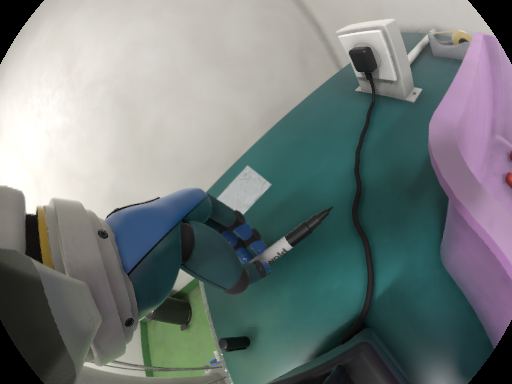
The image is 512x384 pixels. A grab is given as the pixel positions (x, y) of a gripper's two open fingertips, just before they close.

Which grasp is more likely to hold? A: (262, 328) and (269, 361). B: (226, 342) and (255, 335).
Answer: B

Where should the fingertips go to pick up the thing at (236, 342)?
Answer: [[238, 328], [244, 358]]

